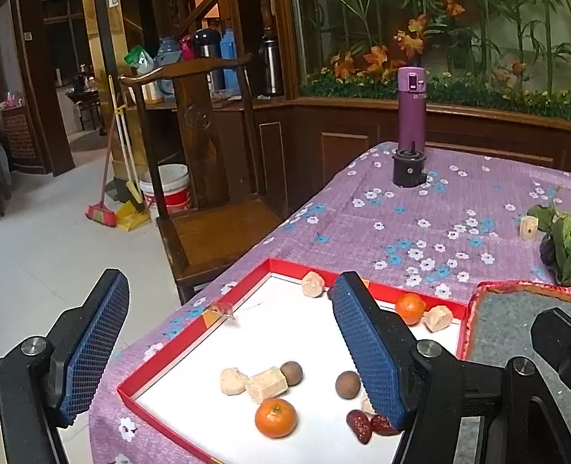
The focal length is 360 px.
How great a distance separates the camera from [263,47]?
161.9 cm

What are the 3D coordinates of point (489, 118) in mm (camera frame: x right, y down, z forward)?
(870, -431, 1253)

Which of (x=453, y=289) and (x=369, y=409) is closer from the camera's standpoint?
(x=369, y=409)

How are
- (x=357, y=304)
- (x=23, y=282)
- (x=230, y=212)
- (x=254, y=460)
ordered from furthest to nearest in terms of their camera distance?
(x=23, y=282), (x=230, y=212), (x=254, y=460), (x=357, y=304)

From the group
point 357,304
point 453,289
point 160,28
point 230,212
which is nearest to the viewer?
point 357,304

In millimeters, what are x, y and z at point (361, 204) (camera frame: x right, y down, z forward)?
(140, -48, 641)

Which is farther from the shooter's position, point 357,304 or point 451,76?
point 451,76

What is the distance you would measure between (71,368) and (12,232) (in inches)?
114.04

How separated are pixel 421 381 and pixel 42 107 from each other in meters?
4.015

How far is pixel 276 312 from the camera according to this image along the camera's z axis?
41.4cm

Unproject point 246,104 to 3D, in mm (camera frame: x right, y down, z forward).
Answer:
(-129, -445, 1184)

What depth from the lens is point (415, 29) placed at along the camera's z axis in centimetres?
125.6

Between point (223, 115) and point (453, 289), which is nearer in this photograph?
point (453, 289)

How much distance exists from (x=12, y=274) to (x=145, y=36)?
1767 millimetres

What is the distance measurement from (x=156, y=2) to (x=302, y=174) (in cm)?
148.9

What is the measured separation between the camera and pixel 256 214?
1.205 m

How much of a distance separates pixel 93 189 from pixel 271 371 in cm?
302.1

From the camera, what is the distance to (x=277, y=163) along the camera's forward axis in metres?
1.780

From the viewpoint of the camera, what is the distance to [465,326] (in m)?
0.355

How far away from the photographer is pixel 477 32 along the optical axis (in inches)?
46.07

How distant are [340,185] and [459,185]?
0.259 m

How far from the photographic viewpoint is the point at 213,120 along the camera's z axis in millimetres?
1171

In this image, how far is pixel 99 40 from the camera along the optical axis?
185.7 cm
